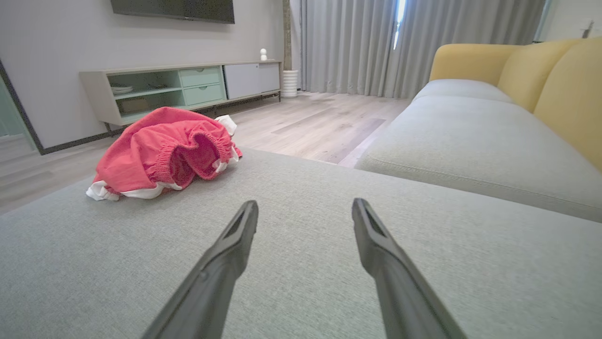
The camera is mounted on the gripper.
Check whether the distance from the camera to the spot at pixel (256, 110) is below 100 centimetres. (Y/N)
N.
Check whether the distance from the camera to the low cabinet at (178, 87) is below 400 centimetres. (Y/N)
Y.
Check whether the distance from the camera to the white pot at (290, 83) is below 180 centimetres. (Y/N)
N.
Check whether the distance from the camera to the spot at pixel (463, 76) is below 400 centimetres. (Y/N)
Y.
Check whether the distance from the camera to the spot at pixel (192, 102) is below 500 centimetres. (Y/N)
Y.
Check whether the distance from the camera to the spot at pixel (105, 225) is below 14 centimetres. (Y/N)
N.
